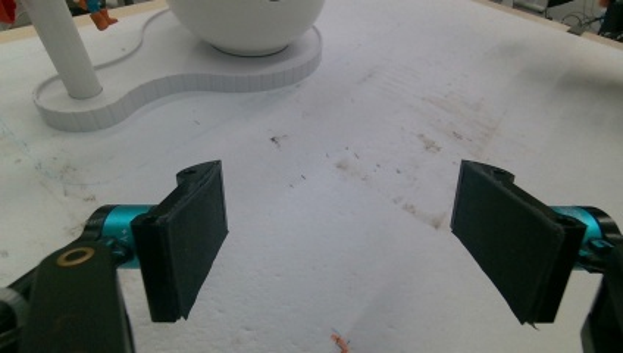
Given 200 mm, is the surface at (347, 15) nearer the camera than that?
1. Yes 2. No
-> 2.
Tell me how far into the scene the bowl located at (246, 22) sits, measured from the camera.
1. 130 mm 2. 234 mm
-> 2.
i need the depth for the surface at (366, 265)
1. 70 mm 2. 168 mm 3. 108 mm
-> 2.
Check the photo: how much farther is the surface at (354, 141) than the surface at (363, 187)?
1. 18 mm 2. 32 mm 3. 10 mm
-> 2.
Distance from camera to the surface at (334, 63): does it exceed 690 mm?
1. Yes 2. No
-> 2.
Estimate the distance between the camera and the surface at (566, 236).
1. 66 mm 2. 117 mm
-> 1.
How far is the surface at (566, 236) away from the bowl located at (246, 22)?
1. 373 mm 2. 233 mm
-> 2.
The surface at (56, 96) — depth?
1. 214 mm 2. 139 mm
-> 1.
